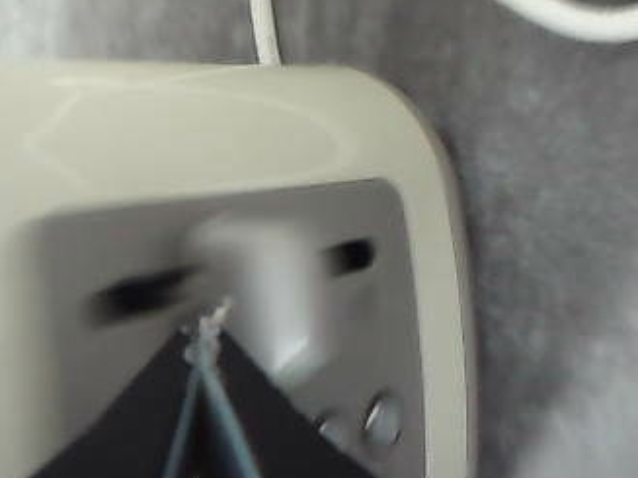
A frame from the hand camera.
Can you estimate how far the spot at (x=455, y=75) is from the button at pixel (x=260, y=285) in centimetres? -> 10.2 cm
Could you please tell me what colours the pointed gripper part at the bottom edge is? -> It is black with pale blue strips.
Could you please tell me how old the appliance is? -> I'm sorry, but I can't tell its age from the photo.
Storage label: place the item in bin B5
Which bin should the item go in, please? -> Bin B5.
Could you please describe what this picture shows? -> It shows a close, partly blurry view of a cream-coloured appliance with a grey panel, dark slots and round buttons, resting on a grey surface with white cords nearby.
